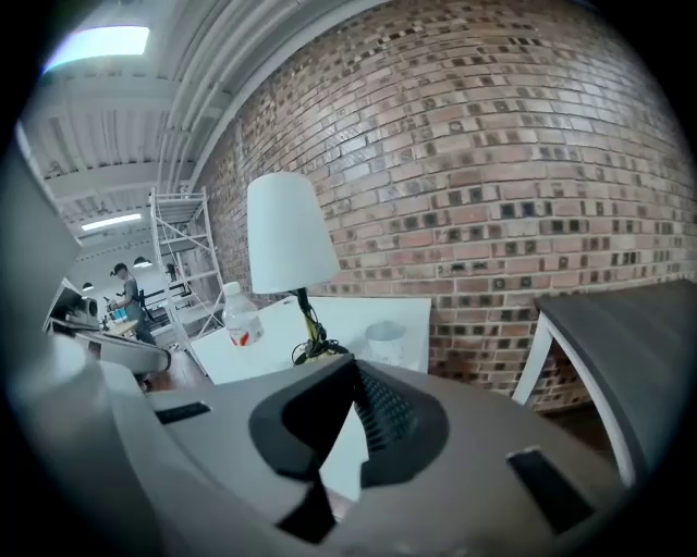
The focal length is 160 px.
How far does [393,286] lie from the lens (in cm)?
65.0

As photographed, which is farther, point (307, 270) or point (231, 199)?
point (231, 199)

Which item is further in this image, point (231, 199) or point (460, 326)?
point (231, 199)

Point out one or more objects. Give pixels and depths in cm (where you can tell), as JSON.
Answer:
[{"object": "lamp", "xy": [289, 234], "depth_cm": 21.4}, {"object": "cup", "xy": [384, 339]}]

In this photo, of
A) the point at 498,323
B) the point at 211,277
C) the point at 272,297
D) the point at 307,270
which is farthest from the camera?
the point at 211,277

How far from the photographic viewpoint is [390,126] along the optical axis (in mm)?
474

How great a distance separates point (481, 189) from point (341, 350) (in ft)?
2.051

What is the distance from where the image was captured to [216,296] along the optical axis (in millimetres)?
1899

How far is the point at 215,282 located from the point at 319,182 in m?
2.016

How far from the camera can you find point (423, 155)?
0.459 metres

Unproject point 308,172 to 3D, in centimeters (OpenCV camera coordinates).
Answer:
(-19.9, -49.9, 70.1)

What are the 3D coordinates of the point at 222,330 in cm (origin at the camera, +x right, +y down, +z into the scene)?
(-57.7, 24.7, 61.3)

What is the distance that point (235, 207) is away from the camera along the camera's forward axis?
1123 millimetres

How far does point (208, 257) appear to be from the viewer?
1.727 m

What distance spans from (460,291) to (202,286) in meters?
3.347

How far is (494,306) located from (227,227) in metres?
1.933

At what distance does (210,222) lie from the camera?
1.505 m

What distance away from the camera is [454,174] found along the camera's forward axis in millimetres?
431
